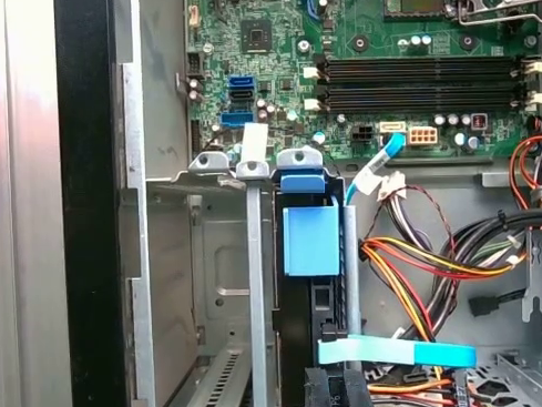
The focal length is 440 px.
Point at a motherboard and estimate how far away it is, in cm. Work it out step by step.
Position in the image: (340, 48)
Edge pixels: (187, 56), (535, 56)
Size in pixels = 535 − 187 = 348 px
Real size ≈ 23.7 cm
Distance = focal length × real size ÷ size in pixels = 440 × 23.7 ÷ 348 = 30.0 cm
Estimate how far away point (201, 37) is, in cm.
30.0
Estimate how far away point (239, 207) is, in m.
0.318
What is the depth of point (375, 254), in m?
0.281
